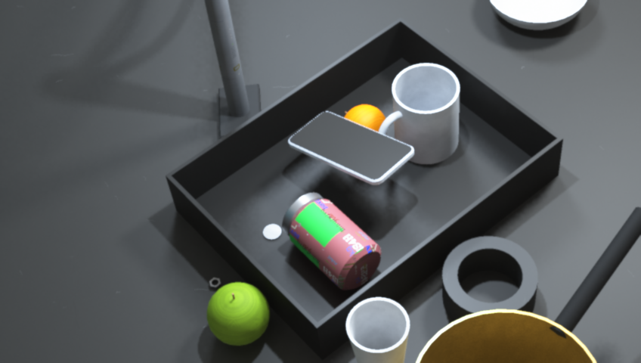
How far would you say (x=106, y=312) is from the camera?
4.623 feet

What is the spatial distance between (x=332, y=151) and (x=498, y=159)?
229 mm

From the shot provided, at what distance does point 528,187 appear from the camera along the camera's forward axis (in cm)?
144.0

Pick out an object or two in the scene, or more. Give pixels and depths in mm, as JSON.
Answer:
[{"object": "mug", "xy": [425, 126], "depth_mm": 1444}, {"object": "coin", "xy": [272, 232], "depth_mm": 1456}]

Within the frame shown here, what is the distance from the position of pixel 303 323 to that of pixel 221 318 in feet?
0.310

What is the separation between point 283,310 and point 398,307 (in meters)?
0.164

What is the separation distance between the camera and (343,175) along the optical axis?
59.25 inches

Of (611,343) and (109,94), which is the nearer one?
(611,343)

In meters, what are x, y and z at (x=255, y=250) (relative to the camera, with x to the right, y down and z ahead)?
(-0.083, 0.087, 1.444)

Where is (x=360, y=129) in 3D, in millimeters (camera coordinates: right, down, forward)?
(52, -66, 1458)

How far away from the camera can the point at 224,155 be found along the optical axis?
1.486 metres

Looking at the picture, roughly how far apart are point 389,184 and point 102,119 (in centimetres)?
42.3

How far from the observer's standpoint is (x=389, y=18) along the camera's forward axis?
5.514 feet

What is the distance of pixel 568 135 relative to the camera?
1518mm

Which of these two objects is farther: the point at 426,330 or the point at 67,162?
the point at 67,162

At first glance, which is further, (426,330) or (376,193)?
(376,193)

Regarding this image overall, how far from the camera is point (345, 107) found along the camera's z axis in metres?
1.577

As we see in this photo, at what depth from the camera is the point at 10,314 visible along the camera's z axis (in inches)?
55.87
